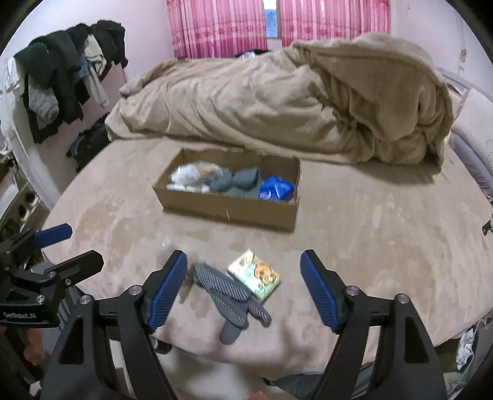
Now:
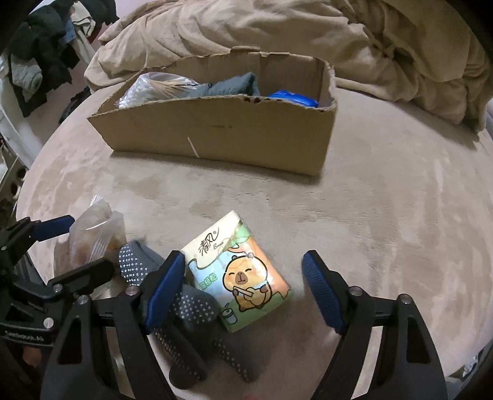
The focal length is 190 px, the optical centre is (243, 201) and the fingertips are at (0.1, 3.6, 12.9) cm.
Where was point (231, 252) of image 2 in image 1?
[255, 264]
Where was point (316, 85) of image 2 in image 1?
[294, 172]
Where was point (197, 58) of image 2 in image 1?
[222, 151]
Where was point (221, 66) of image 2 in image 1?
[237, 157]
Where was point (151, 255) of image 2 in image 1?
[213, 269]
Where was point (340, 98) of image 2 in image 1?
[312, 171]
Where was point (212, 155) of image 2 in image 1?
[237, 219]
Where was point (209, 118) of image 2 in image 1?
[240, 204]
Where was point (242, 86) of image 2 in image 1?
[253, 180]
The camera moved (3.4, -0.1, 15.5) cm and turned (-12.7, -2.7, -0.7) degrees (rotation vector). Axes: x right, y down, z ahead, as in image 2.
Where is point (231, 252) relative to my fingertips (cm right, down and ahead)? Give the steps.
Match in image 1: (255, 264)
Lens distortion: small
Without the rotation = (255, 264) rotated by (12.7, 2.7, 0.7) degrees = (263, 220)
Disparity in x = 263 − 231 = 32 px
Pixels from centre = 263 − 243 = 20 px
Depth = (focal length × move right − pixels from centre × move ahead) / disparity = (190 × 3.4 − 20 × 15.5) / 32 = (646 − 310) / 32 = 336 / 32 = 10.5 cm
Right of the camera = (x − centre x) × depth / focal length = (231 − 243) × 10.5 / 190 = -0.7 cm
Down from the camera = (y − centre y) × depth / focal length = (252 − 201) × 10.5 / 190 = 2.8 cm
Offset = (right, down, depth) − fingertips = (-0.7, 2.8, 10.5) − (0.1, 3.6, 12.9) = (-0.8, -0.8, -2.4) cm
Between the fingers? maybe
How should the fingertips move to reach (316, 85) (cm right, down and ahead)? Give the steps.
Match in image 1: (294, 172)
Lens distortion: too large to triangulate
Estimated depth ≈ 17.5 cm
Right of the camera ≈ 8.3 cm
Down from the camera ≈ -13.2 cm
Offset = (right, down, depth) − fingertips = (8.3, -13.2, 17.5) − (0.1, 3.6, 12.9) = (8.2, -16.8, 4.6) cm
Between the fingers? no
